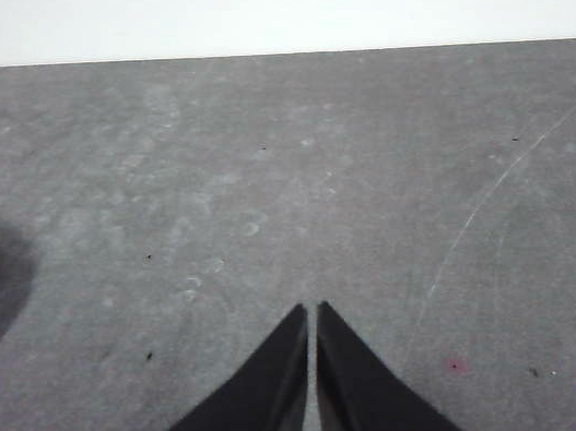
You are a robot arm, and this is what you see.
range to the surface at column 469, row 122 - 18 inches
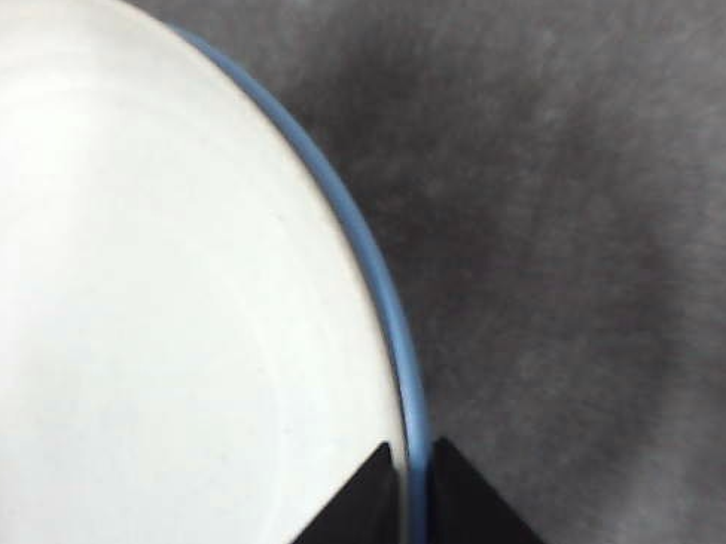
range to the surface at column 259, row 199 - 6 inches
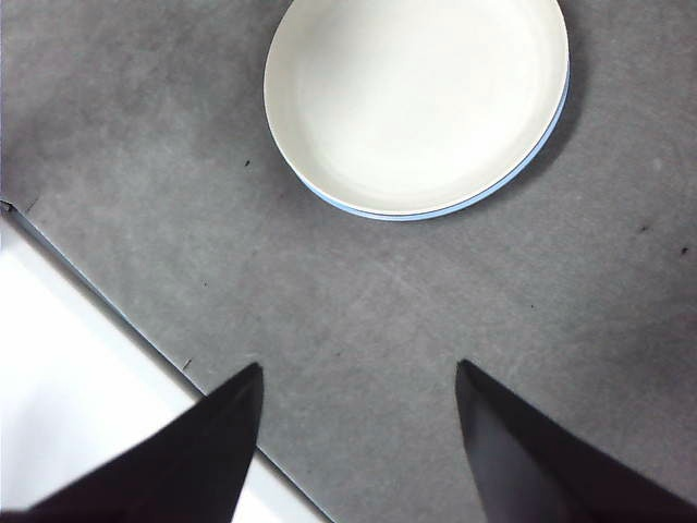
range to the surface at column 433, row 146 - 13 inches
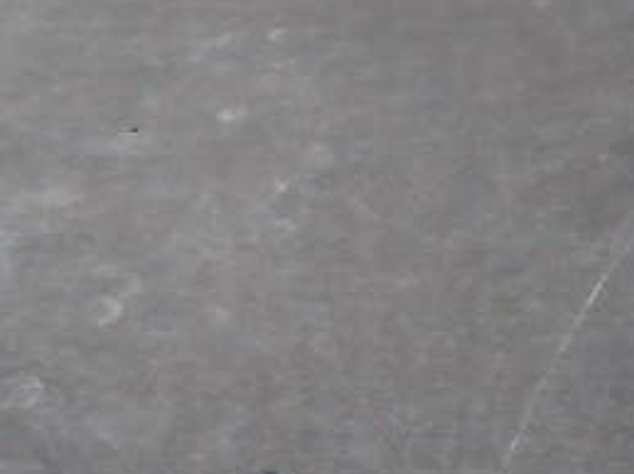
range to the surface at column 281, row 79 - 19 inches
